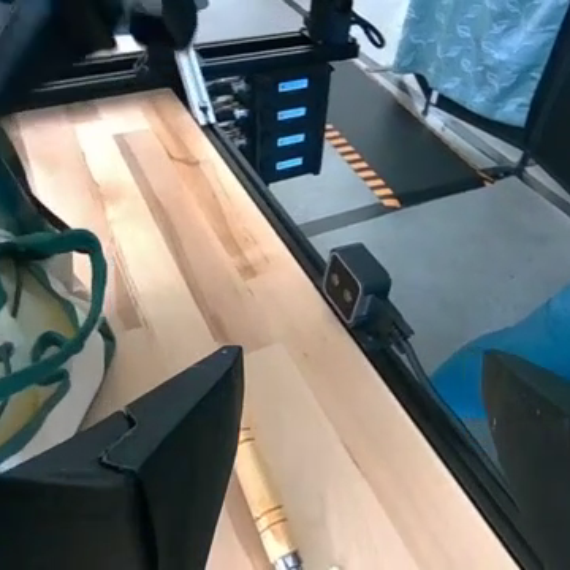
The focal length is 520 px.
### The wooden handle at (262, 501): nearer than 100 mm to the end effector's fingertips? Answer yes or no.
no

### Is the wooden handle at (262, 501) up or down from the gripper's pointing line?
down

